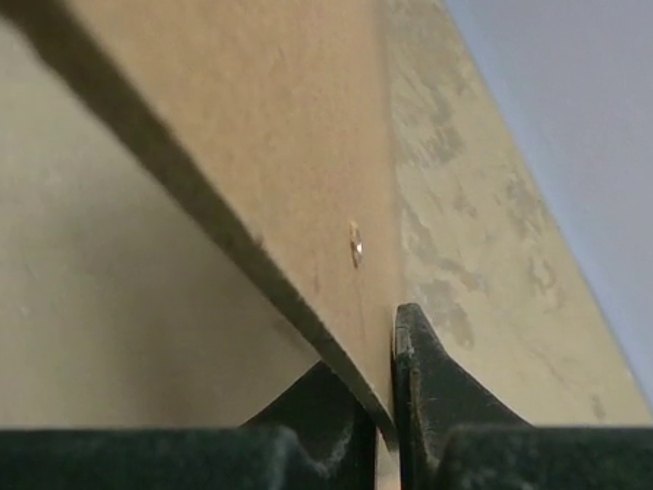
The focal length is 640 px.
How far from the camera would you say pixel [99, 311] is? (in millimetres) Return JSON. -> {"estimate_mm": 361}
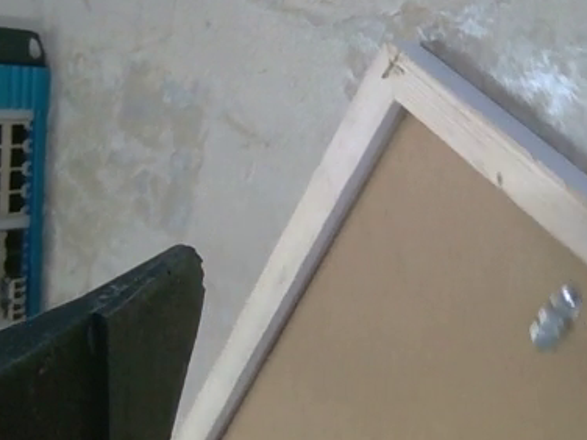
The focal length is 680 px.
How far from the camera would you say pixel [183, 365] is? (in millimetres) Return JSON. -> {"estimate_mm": 145}
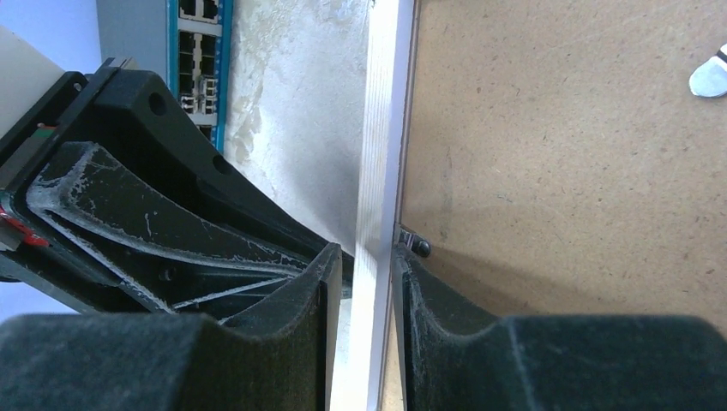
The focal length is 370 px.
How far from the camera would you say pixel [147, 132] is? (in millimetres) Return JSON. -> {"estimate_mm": 120}
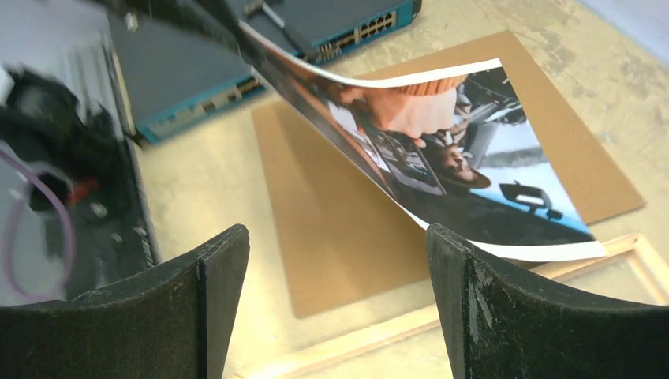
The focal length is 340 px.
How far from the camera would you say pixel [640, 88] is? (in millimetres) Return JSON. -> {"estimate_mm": 439}
